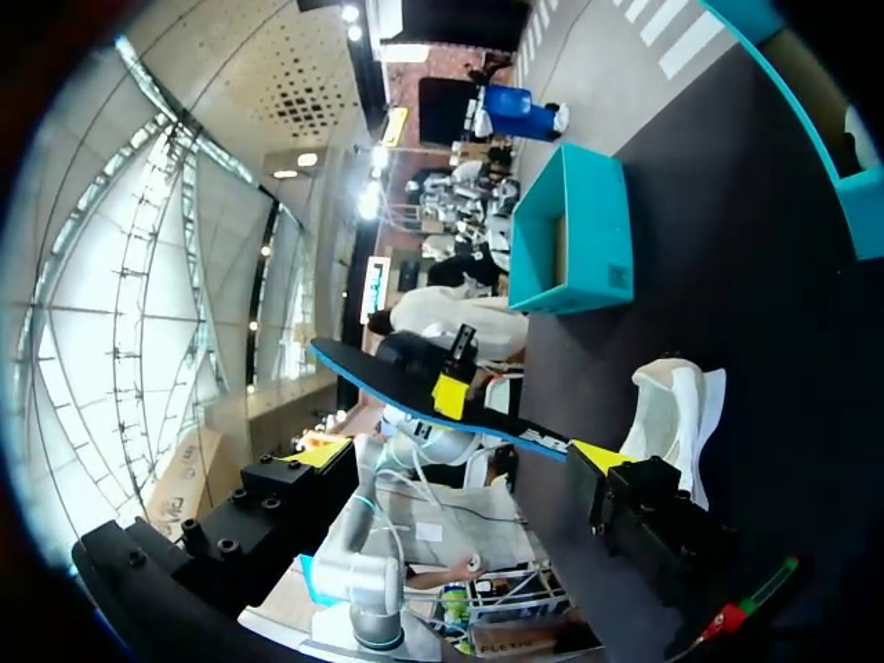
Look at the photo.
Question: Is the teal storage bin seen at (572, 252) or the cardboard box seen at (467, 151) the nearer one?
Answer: The teal storage bin.

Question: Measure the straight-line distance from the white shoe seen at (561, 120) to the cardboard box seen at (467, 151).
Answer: Best guess: 2633mm.

